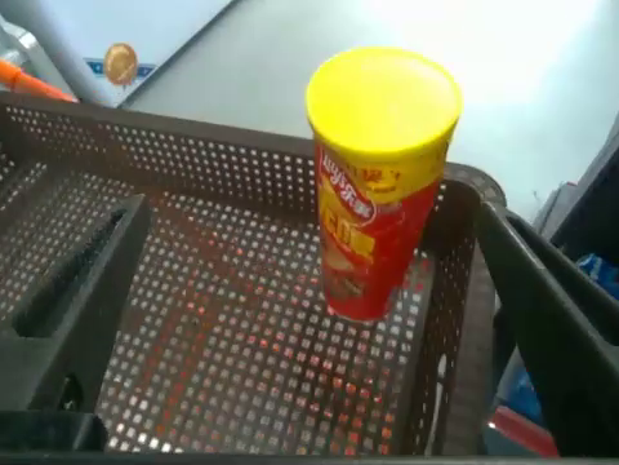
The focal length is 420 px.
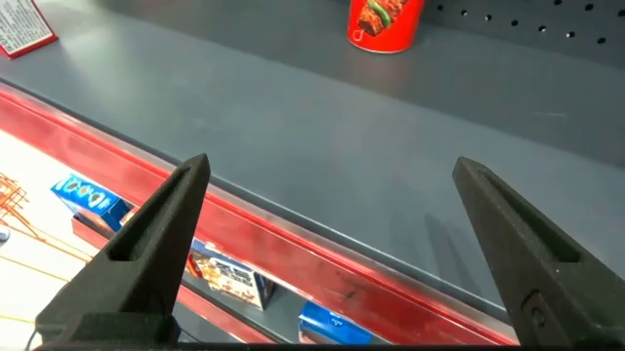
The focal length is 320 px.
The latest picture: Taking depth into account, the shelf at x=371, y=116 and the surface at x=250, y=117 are 8.0cm apart.
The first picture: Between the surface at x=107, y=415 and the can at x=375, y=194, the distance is 27.5cm.
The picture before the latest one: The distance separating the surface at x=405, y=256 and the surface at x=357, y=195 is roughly 7.2cm.
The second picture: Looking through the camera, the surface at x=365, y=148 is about 19.4cm away.
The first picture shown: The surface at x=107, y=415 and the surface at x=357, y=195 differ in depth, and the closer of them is the surface at x=357, y=195.
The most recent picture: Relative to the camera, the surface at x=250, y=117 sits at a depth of 21.1cm.
